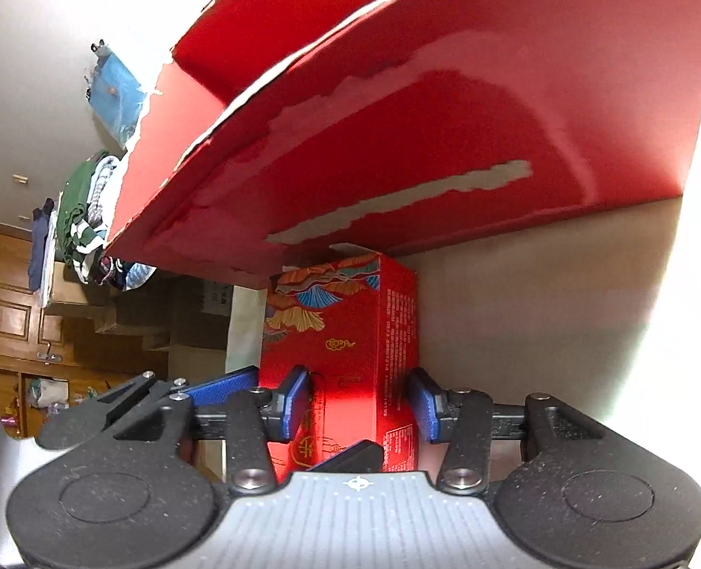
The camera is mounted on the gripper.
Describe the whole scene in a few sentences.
A gripper with black arms and blue pads is positioned around a decorated red box on a pale surface, beneath a larger red container with torn edges. In the background on the left are a pile of clothes, some cardboard boxes and wooden cabinetry.
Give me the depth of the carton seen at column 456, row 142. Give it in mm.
93 mm
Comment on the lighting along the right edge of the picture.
It is very bright there, with the lower right washed out to white.
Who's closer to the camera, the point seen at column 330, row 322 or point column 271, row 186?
point column 271, row 186
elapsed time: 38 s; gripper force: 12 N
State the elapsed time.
38 s
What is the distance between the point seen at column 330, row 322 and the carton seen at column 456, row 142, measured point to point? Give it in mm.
86 mm
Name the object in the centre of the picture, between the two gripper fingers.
It is a red box with a colourful printed pattern and gold markings.
